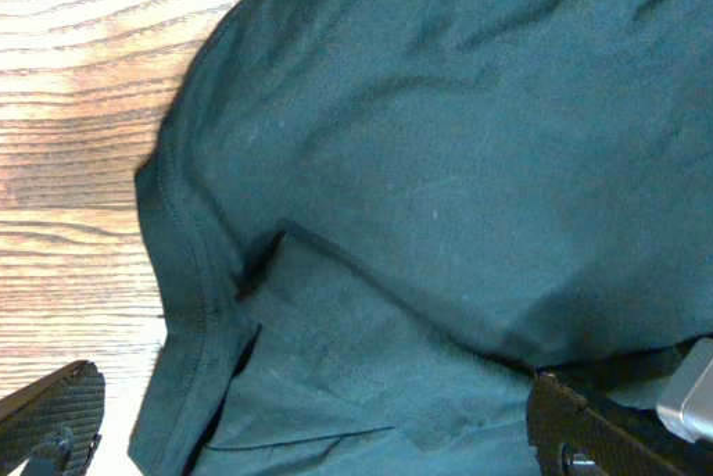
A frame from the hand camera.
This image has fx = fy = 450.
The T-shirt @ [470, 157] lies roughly 165 mm from the fingertips.
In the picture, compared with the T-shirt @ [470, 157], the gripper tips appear lower.
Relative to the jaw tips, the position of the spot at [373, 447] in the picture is lower.
